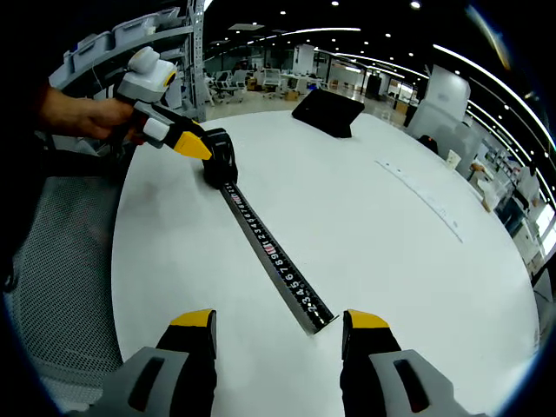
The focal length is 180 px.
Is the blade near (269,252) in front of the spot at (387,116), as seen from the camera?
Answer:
Yes
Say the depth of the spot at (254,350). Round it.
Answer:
14 centimeters
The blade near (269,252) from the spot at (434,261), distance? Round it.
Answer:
27 centimeters
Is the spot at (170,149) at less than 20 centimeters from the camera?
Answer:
No
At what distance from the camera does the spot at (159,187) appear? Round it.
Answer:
27 centimeters
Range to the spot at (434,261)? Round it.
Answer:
22 centimeters
